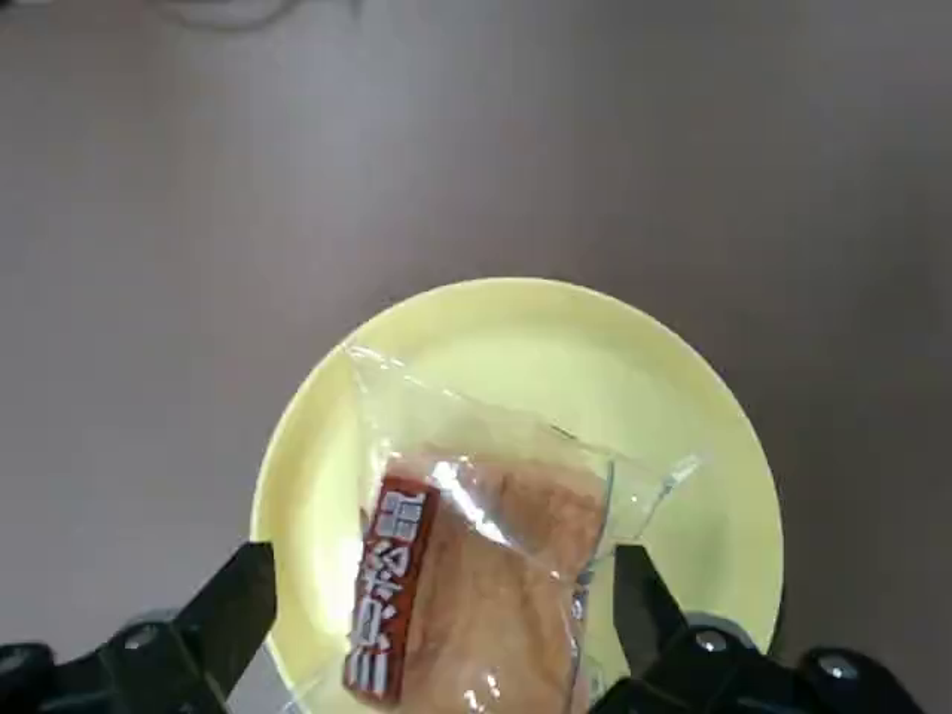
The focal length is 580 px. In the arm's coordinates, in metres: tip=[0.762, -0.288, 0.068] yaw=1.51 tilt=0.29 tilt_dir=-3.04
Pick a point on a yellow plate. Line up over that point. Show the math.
Yellow plate: at (557, 350)
Where the gripper would land: (447, 552)
Offset right in the picture ≈ 0.034 m
Offset up in the picture ≈ 0.066 m
Picture right, in the arm's axes = (cos(yaw), sin(yaw)) = (cos(1.51), sin(1.51)) = (0.061, 0.998)
Picture up, in the arm's axes = (-sin(yaw), cos(yaw)) = (-0.998, 0.061)
Move = offset right · picture right + offset up · picture up = 0.034 · (0.061, 0.998) + 0.066 · (-0.998, 0.061) = (-0.064, 0.038) m
New position = tip + move = (0.762, -0.288) + (-0.064, 0.038) = (0.698, -0.250) m
Distance to move = √((-0.064)² + 0.038²) = 0.074 m
Lined up before the move (within 0.02 m)? 0.074 ≥ 0.02, so no
